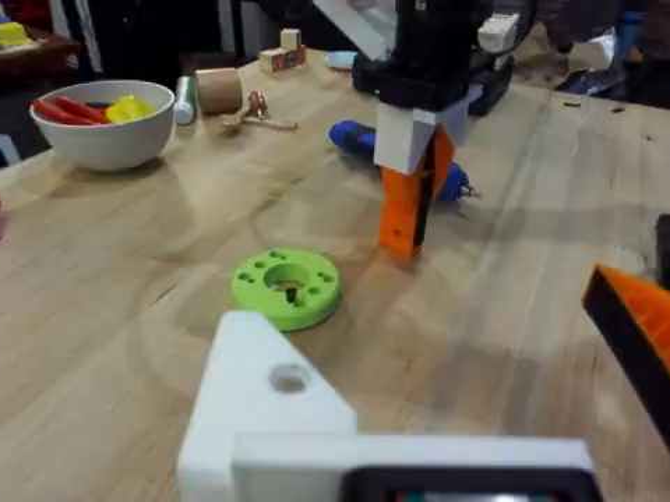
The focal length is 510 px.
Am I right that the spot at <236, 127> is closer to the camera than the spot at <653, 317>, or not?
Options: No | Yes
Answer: No
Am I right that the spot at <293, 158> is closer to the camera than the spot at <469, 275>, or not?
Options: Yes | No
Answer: No
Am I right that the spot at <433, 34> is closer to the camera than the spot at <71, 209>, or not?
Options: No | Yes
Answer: Yes
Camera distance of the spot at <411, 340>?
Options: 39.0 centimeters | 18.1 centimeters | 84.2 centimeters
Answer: 39.0 centimeters
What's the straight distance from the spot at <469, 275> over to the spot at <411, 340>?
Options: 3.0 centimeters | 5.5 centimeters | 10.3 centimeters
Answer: 10.3 centimeters
